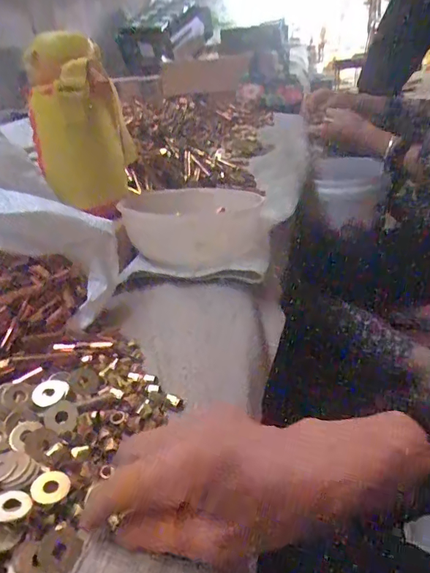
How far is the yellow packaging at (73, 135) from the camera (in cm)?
46.6
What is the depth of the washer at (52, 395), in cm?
30.4
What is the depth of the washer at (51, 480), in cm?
25.5
